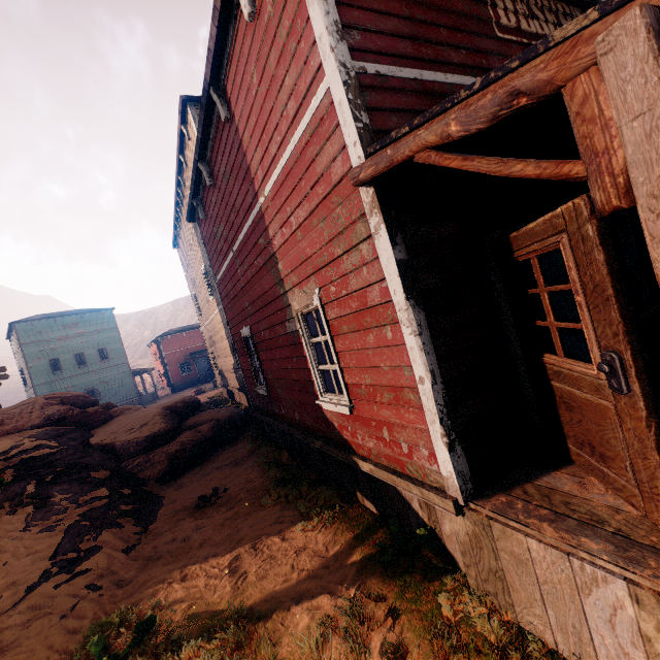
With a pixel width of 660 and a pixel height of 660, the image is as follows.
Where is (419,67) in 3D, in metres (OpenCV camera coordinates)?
(0.91, -2.67, 3.35)

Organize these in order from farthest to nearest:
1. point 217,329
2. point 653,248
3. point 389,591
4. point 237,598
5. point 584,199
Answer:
point 217,329, point 237,598, point 389,591, point 584,199, point 653,248

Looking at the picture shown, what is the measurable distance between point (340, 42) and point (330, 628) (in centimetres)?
544

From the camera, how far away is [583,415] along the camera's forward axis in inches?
105

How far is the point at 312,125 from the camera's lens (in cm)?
343

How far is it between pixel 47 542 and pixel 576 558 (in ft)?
23.6

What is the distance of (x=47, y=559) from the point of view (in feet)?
16.5

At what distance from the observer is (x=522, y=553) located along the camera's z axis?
8.29 feet

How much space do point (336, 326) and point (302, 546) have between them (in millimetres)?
3136

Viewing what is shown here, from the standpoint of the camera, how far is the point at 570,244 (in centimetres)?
221

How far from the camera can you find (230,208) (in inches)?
263

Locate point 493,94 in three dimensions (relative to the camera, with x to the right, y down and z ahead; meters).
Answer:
(0.85, -1.22, 1.71)

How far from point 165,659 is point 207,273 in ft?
47.2

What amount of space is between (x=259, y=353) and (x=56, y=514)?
4730mm

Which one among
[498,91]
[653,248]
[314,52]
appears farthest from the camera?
[314,52]

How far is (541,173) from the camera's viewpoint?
1630mm

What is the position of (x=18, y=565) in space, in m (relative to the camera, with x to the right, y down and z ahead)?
(-4.59, 3.47, 4.86)

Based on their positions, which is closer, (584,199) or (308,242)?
(584,199)

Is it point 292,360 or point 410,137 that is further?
point 292,360

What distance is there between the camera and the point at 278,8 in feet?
11.2

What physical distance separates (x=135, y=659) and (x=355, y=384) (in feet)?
12.0

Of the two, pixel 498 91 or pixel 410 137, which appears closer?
pixel 498 91

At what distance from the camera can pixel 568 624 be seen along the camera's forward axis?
2334 millimetres
